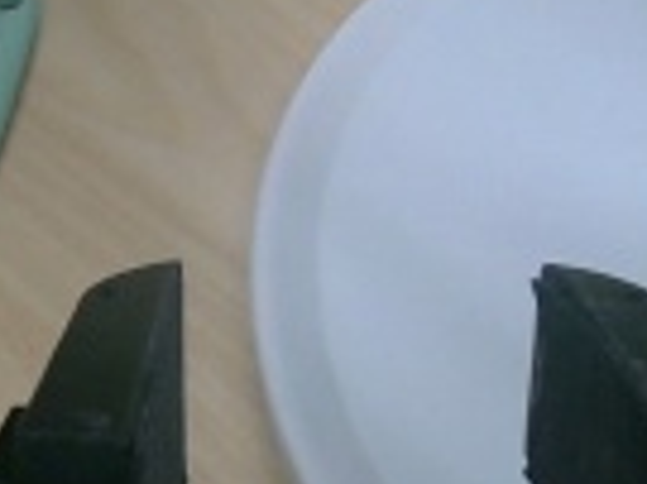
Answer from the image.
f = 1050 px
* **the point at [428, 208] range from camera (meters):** 0.207
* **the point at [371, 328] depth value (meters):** 0.193
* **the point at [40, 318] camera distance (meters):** 0.207
